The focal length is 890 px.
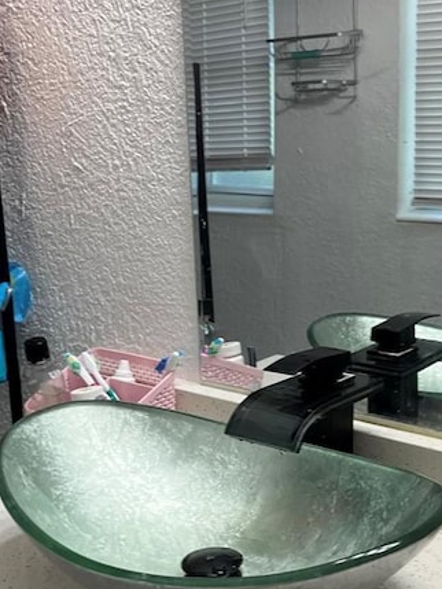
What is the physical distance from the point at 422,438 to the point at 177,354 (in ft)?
1.48

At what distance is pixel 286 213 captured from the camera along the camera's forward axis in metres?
1.25

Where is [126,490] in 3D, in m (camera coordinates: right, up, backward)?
(-0.12, -0.25, -1.14)

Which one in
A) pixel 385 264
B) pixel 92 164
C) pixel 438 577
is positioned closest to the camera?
pixel 438 577

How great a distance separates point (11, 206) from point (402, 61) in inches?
31.9

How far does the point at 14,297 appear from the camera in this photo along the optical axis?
1592 mm

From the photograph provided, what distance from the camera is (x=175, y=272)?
1.40 m

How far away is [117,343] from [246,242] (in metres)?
0.33

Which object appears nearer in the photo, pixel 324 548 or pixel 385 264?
pixel 324 548

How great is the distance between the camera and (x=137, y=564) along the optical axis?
1.01 m

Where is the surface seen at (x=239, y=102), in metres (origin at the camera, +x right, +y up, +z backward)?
(0.03, 0.27, -1.28)

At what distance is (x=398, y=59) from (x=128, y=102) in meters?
0.48

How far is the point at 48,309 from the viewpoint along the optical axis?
5.30 feet

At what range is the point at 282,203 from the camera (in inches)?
49.3

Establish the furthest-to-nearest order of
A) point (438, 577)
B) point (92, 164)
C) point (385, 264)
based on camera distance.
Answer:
1. point (92, 164)
2. point (385, 264)
3. point (438, 577)

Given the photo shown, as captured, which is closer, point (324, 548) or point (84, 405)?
point (324, 548)

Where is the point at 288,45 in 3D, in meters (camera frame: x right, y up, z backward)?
(0.09, 0.33, -1.20)

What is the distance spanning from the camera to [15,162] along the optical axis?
5.26 feet

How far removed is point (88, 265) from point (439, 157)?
67 cm

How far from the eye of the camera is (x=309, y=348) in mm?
1224

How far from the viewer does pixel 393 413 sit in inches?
44.5

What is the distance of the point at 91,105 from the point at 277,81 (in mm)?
374

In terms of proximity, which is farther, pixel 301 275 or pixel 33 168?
pixel 33 168
